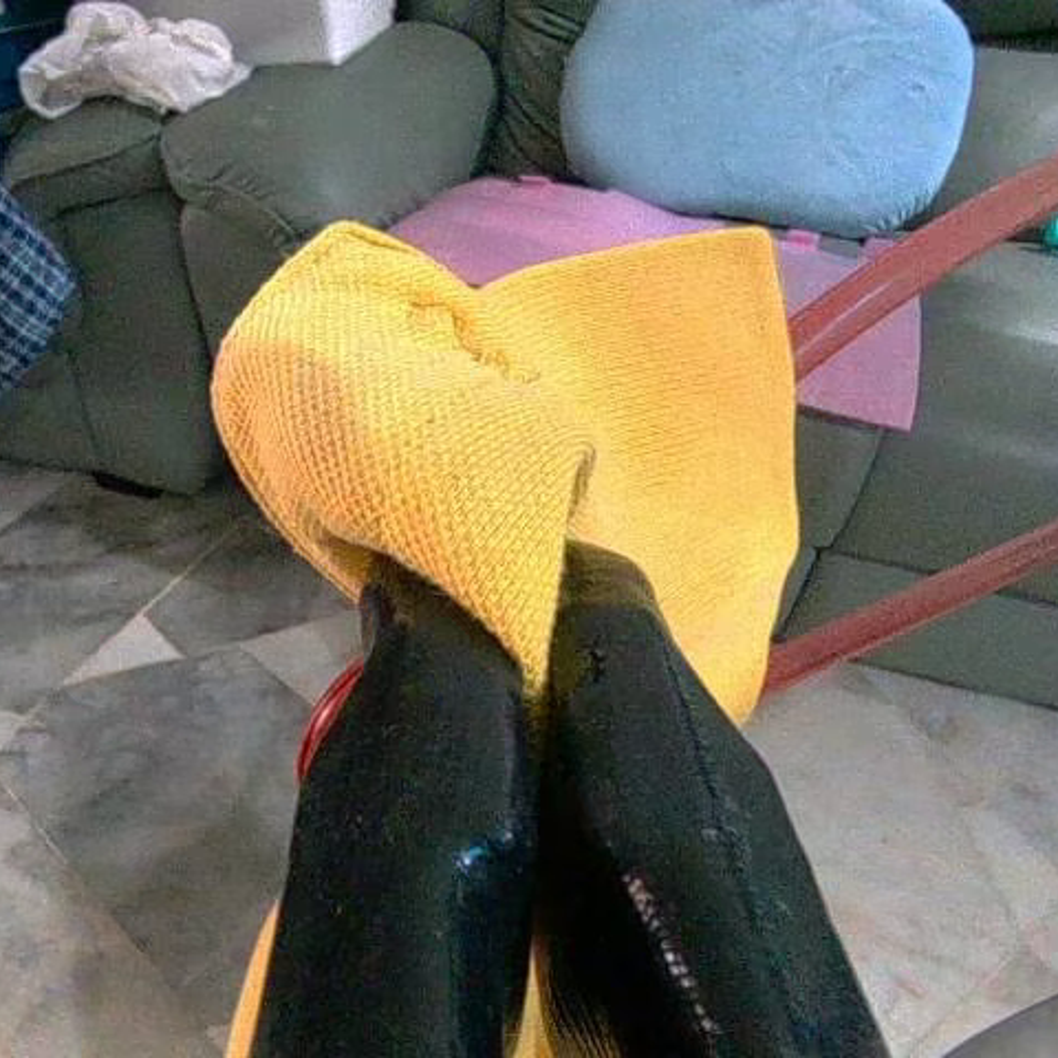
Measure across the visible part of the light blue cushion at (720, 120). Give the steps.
Actual span: about 46.5 cm
Edges: (560, 120), (966, 120)
Span in pixels = 966 - 560 = 406 px
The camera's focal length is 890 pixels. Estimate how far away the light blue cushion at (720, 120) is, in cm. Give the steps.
Depth = focal length * actual span / span in pixels = 890 * 46.5 / 406 = 101.9 cm
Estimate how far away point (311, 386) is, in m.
0.09
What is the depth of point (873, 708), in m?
1.08
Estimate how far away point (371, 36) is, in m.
1.12
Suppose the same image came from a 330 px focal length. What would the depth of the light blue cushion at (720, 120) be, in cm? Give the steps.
Depth = focal length * actual span / span in pixels = 330 * 46.5 / 406 = 37.8 cm
